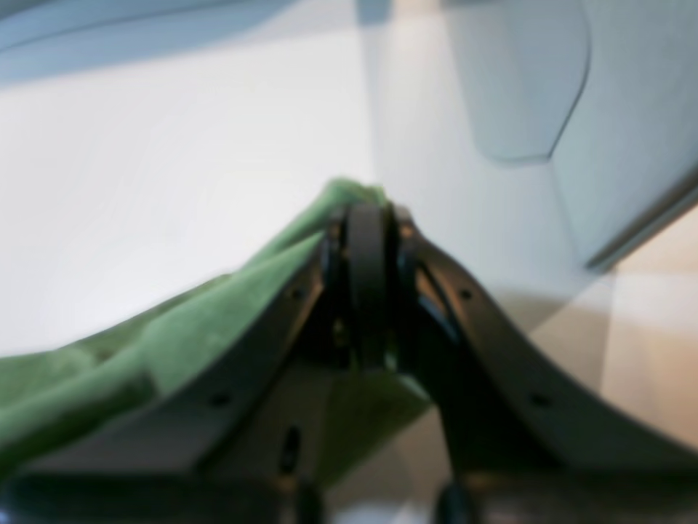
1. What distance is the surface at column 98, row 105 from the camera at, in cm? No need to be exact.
41 centimetres.
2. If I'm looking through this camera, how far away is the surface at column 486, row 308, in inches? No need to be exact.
3 inches.
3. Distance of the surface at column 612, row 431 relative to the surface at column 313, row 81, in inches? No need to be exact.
16 inches.
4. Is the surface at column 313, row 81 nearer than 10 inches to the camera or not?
No.
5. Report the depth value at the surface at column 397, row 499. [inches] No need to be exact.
9 inches.
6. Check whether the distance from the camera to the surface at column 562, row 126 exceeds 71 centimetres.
No.
